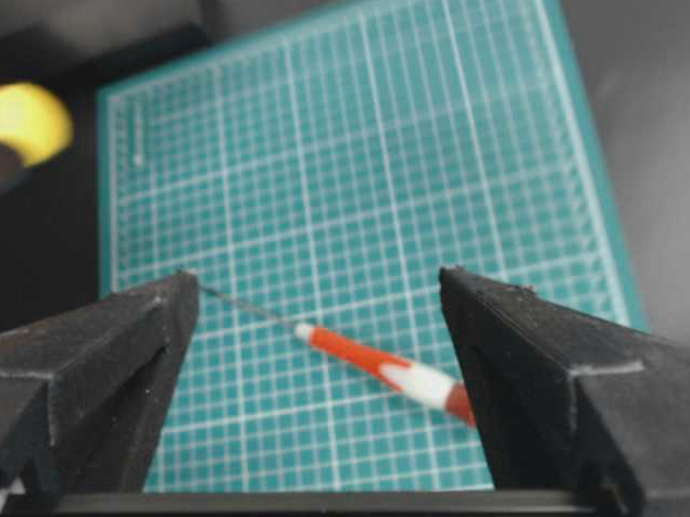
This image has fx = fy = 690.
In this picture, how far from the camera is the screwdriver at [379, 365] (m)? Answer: 0.349 m
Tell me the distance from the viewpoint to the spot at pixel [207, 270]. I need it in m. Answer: 0.415 m
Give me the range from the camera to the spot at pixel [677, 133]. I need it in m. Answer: 0.359 m
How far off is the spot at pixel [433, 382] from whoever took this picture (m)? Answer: 0.338 m
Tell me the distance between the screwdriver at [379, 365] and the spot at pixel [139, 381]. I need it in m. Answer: 0.228 m
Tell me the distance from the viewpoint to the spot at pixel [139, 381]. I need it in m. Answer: 0.130 m
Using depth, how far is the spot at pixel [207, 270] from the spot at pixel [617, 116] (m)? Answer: 0.248 m
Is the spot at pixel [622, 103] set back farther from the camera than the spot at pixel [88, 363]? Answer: yes
